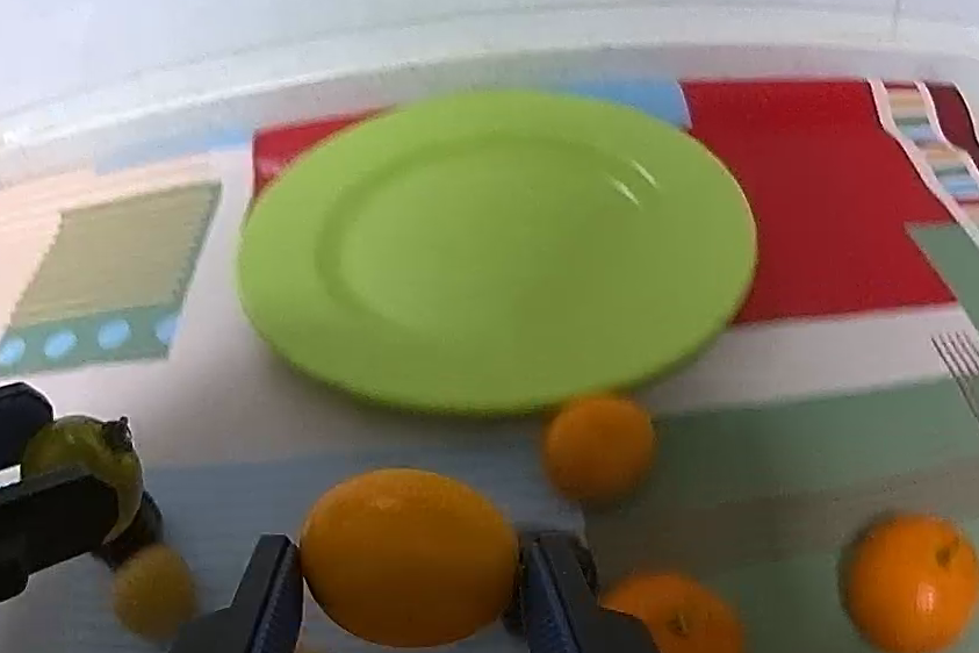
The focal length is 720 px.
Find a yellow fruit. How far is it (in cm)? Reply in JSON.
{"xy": [410, 560], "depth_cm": 11.2}
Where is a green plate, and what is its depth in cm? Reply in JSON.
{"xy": [474, 251], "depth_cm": 30.2}
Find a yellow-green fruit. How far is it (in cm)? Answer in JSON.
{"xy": [152, 591], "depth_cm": 19.1}
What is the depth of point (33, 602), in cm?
21.5
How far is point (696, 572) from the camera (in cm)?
19.2
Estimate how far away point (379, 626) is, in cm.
11.6
